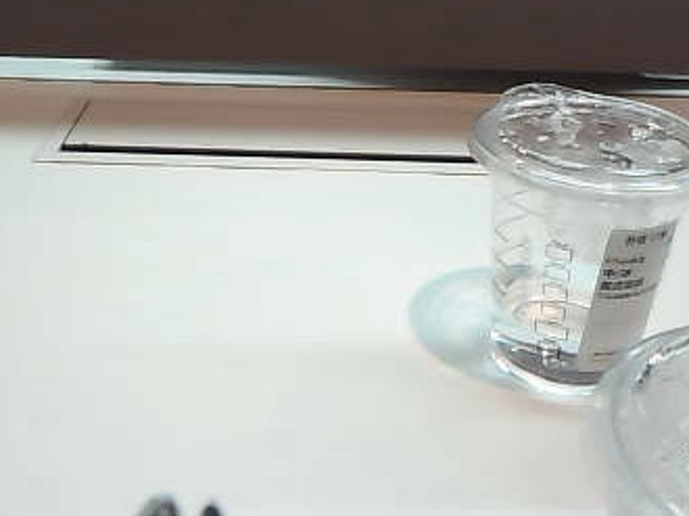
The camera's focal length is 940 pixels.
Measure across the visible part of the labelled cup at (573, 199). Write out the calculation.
Physical size ≈ 12.5 cm
Edge pixels: (494, 358), (623, 100)
Size in the image = √((623 - 494)² + (358 - 100)²) = 288 px
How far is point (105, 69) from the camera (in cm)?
76.9
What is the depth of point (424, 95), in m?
0.756
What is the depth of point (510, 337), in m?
0.411
